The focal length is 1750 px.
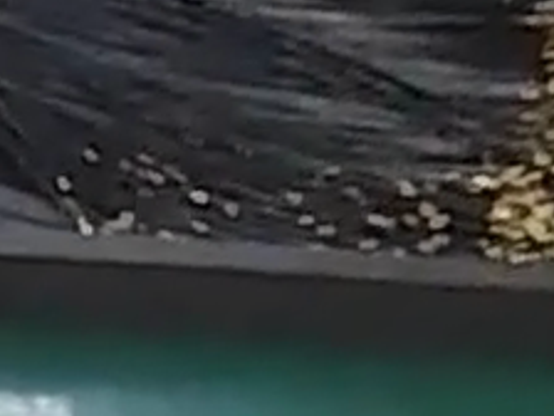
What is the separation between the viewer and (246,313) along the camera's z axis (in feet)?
1.27

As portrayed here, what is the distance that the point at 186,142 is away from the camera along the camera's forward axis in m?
0.43

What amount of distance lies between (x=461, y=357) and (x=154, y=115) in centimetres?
10.0

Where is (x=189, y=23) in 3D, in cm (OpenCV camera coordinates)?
(-2.3, -4.8, 46.2)

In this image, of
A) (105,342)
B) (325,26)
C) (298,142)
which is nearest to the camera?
(105,342)

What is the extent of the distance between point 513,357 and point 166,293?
7.8 centimetres

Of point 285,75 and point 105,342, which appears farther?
point 285,75

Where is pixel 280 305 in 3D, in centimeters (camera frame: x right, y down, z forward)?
(0.1, 2.2, 38.8)

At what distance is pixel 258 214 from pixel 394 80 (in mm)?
68

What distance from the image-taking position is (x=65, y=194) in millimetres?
407

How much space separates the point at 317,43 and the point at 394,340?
111 millimetres

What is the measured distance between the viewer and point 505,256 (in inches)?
16.00

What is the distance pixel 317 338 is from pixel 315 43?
0.362 ft

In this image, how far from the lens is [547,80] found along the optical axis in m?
0.46

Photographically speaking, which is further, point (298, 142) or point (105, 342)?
point (298, 142)

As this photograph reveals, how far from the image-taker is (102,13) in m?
0.46

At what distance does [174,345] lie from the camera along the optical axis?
385 millimetres

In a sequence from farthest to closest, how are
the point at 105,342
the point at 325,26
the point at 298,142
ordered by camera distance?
the point at 325,26 > the point at 298,142 > the point at 105,342

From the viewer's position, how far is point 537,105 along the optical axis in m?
0.45

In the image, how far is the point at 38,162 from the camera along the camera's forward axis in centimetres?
41.2

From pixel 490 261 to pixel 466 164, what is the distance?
1.57 inches

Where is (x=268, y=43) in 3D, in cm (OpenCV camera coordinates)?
(-0.2, -4.3, 46.4)

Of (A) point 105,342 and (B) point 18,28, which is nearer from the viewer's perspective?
(A) point 105,342
